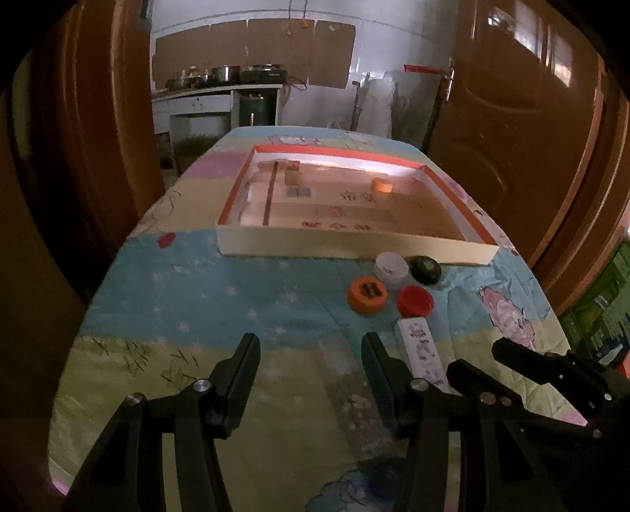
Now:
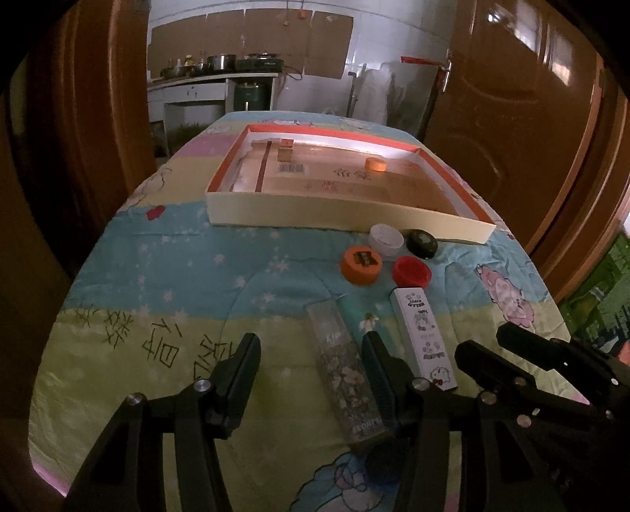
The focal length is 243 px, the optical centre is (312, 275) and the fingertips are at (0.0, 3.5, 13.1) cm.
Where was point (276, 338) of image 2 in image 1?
[287, 369]
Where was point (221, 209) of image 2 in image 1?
[231, 240]
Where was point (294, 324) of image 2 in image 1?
[304, 355]
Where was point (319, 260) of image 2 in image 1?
[326, 291]
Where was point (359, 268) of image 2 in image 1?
[365, 300]
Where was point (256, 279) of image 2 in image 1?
[267, 311]
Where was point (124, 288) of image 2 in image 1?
[140, 318]
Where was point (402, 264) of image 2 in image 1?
[406, 294]
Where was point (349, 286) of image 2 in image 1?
[355, 317]
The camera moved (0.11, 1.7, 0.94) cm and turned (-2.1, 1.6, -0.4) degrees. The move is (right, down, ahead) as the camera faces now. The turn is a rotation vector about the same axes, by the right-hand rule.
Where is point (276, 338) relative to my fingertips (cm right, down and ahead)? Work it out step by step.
Same point in image 1: (287, 369)
Lens distortion: too large to triangulate
Depth ≈ 13.8 cm
Right of the camera = (x − centre x) × depth ÷ focal length = (276 − 312) × 13.8 ÷ 243 = -2.0 cm
Down from the camera = (y − centre y) × depth ÷ focal length = (338 − 275) × 13.8 ÷ 243 = 3.6 cm
Offset = (right, down, depth) − fingertips = (-2.0, 3.6, 13.8) − (0.0, 3.5, 13.1) = (-2.0, 0.1, 0.7) cm
Would closing now pinch that exact spot? maybe
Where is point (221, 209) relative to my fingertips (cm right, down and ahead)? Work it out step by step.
Same point in image 1: (231, 240)
Lens distortion: too large to triangulate
Depth ≈ 18.3 cm
Right of the camera ≈ -7.4 cm
Down from the camera ≈ -5.4 cm
Offset = (right, down, depth) − fingertips = (-7.4, -5.4, 18.3) − (0.0, 3.5, 13.1) = (-7.4, -8.9, 5.2) cm
Would closing now pinch that exact spot? no
